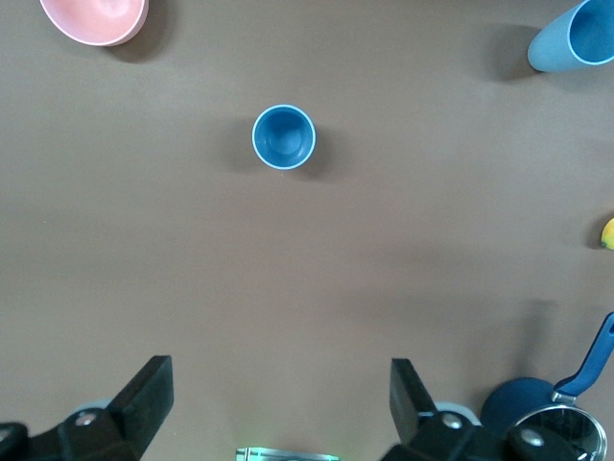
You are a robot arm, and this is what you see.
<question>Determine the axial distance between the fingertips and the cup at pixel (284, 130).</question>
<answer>Around 417 mm forward.</answer>
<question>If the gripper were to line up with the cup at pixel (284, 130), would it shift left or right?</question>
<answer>Going by the photo, left.</answer>
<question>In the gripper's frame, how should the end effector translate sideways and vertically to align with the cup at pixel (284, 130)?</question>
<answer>You'd move 23 mm left and 166 mm up.</answer>
